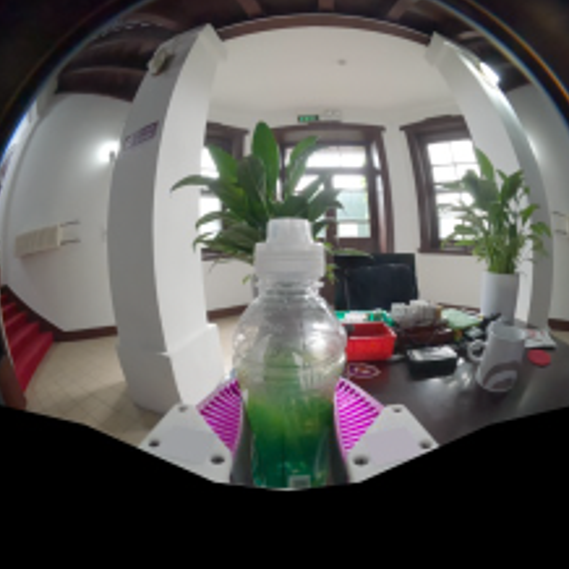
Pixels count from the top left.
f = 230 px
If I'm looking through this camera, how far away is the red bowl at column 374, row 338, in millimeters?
In this image, the depth of the red bowl at column 374, row 338 is roughly 396 millimeters.
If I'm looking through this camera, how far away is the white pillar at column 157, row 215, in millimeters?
In this image, the depth of the white pillar at column 157, row 215 is roughly 963 millimeters.
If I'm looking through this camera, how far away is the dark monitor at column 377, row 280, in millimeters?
In this image, the depth of the dark monitor at column 377, row 280 is roughly 966 millimeters.
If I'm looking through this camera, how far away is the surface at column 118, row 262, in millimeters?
In this image, the depth of the surface at column 118, row 262 is roughly 1025 millimeters.
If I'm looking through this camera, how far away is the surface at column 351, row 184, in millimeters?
In this image, the depth of the surface at column 351, row 184 is roughly 3476 millimeters.
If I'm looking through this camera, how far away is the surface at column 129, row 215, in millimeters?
In this image, the depth of the surface at column 129, row 215 is roughly 961 millimeters.
